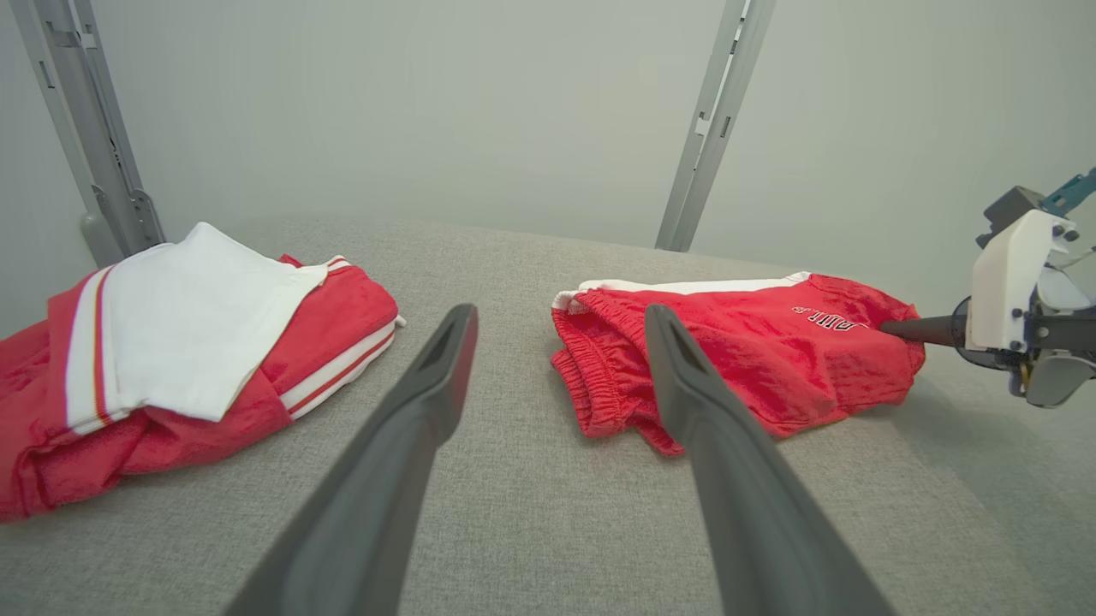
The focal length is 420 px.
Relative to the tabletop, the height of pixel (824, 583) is 6 inches.
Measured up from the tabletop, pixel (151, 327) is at 2 inches.
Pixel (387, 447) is 6 inches above the tabletop.
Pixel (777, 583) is 6 inches above the tabletop.
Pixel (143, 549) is 0 inches above the tabletop.
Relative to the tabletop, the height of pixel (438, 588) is 0 inches.
